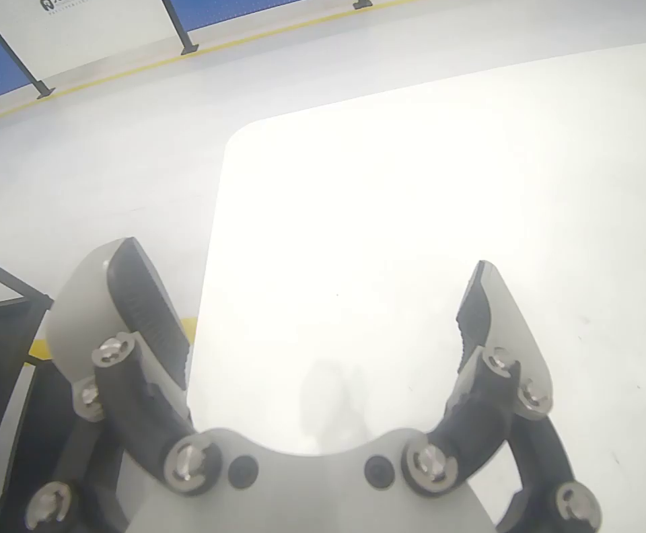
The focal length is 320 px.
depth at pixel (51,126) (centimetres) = 225.7
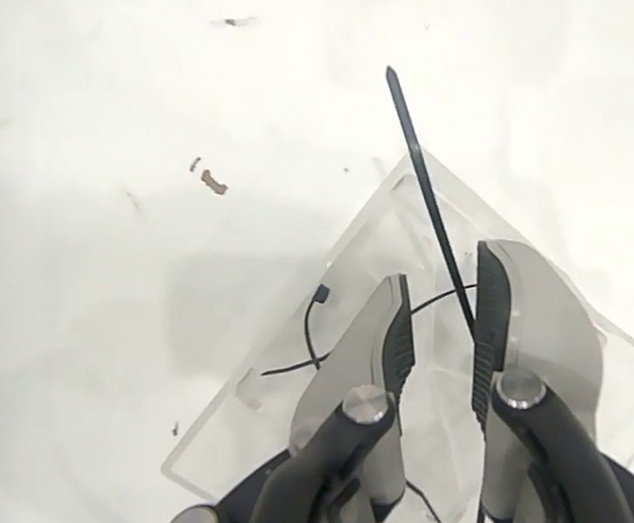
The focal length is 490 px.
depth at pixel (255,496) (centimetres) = 8.0
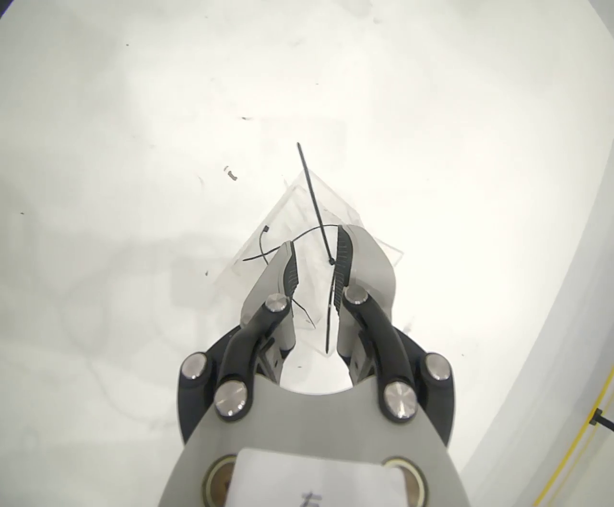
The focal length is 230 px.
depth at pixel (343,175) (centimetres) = 18.4
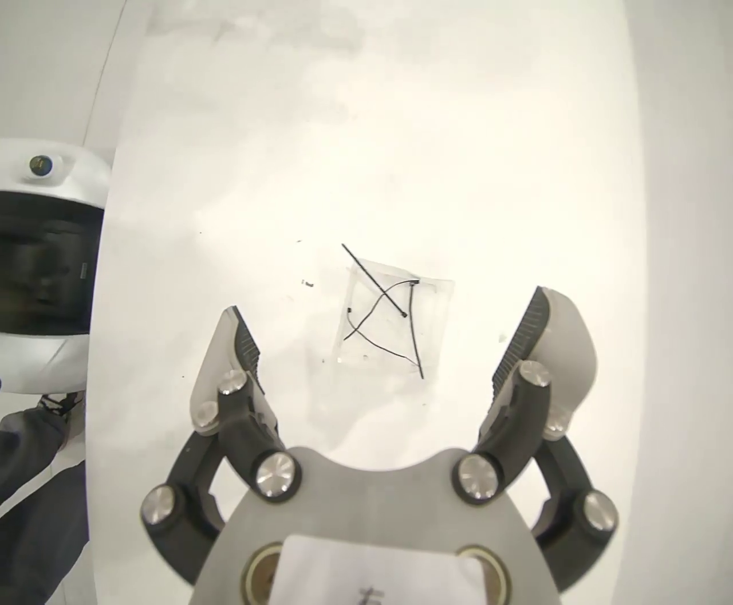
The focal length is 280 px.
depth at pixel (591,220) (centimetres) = 29.0
